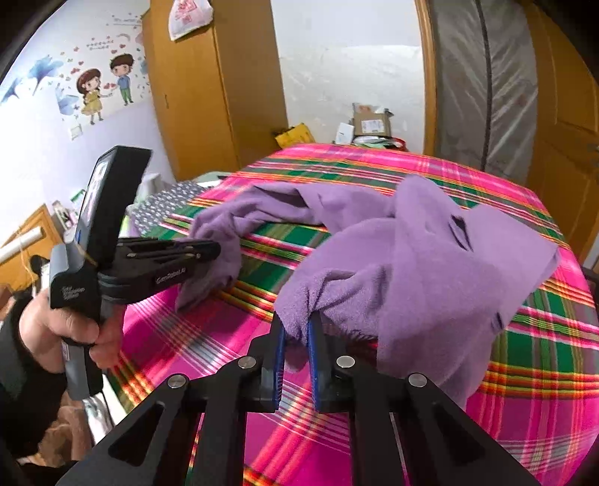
point-to-point distance the purple garment at column 431, row 269–point column 461, row 384 - 2.7 in
point column 175, row 212 distance to camera - 16.4 in
depth of point column 204, row 290 - 9.0 in
